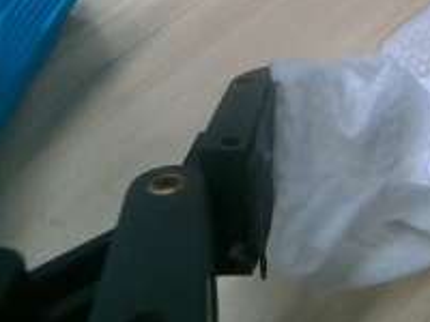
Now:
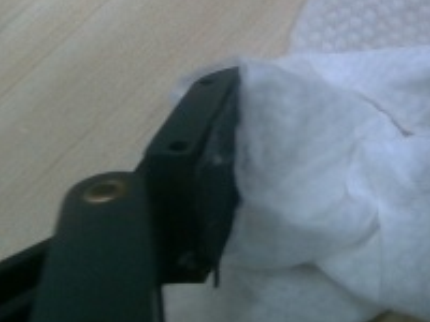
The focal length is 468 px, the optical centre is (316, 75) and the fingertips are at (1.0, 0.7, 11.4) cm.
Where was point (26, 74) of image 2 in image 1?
[191, 58]
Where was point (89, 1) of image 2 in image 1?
[237, 12]
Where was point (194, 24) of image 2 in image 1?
[318, 43]
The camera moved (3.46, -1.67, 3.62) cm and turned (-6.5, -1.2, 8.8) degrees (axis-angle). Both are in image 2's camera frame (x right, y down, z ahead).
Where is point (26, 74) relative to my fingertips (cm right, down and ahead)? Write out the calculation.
Match in image 1: (191, 58)
Lens distortion: small
With the camera's turn undone = (191, 58) rotated by (6.5, 1.2, -8.8) degrees = (195, 24)
Shift in x = 195 - 26 = 169 px
Pixels from centre = 195 - 316 = -121 px
Depth = (focal length * move right - pixels from centre * move ahead) / shift = (468 * 3.46 - (-121) * 3.62) / 169 = (1619.28 - (-438.02)) / 169 = 2057.3 / 169 = 12.2 cm
Right of the camera = (x - centre x) * depth / focal length = (26 - 316) * 12.2 / 468 = -7.6 cm
Down from the camera = (y - centre y) * depth / focal length = (74 - 75) * 12.2 / 468 = 0.0 cm
Offset = (right, down, depth) - fingertips = (-7.6, 0.0, 12.2) - (1.0, 0.7, 11.4) = (-8.6, -0.7, 0.8) cm
Between the fingers? no
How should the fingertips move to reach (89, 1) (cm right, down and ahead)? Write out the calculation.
Match in image 1: (237, 12)
Lens distortion: small
With the camera's turn undone = (237, 12) rotated by (6.5, 1.2, -8.8) degrees = (233, -30)
Shift in x = 233 - 89 = 144 px
Pixels from centre = 233 - 316 = -83 px
Depth = (focal length * move right - pixels from centre * move ahead) / shift = (468 * 3.46 - (-83) * 3.62) / 144 = (1619.28 - (-300.46)) / 144 = 1919.74 / 144 = 13.3 cm
Right of the camera = (x - centre x) * depth / focal length = (89 - 316) * 13.3 / 468 = -6.5 cm
Down from the camera = (y - centre y) * depth / focal length = (1 - 75) * 13.3 / 468 = -2.1 cm
Offset = (right, down, depth) - fingertips = (-6.5, -2.1, 13.3) - (1.0, 0.7, 11.4) = (-7.5, -2.8, 1.9) cm
Between the fingers? no
